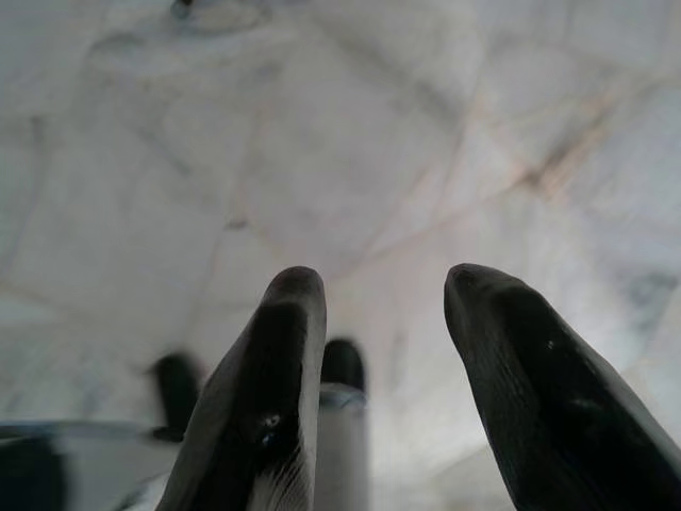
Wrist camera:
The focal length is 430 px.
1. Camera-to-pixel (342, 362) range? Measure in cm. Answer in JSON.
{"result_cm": 63.0}
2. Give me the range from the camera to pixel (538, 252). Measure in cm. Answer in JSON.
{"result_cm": 67.0}
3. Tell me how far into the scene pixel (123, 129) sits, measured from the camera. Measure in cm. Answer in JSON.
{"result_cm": 84.2}
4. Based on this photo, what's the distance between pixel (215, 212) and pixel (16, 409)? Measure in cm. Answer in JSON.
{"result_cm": 44.1}
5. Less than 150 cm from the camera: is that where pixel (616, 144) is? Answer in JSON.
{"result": true}
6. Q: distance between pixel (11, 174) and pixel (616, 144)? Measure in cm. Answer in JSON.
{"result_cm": 111.9}
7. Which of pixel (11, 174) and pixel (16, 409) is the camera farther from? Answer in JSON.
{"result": "pixel (11, 174)"}
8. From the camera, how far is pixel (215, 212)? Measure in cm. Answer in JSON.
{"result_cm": 71.3}
